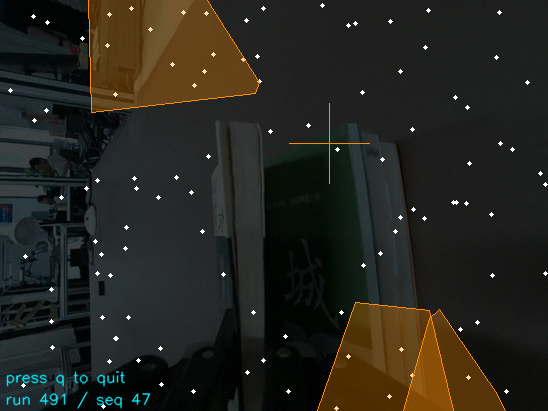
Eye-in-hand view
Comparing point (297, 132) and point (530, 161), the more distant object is point (297, 132).
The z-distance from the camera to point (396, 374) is 165 millimeters.
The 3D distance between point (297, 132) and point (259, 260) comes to 172 millimeters.
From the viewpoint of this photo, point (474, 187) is 162 millimeters away.
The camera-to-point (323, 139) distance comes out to 184 millimeters.
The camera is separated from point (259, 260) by 133 millimeters.
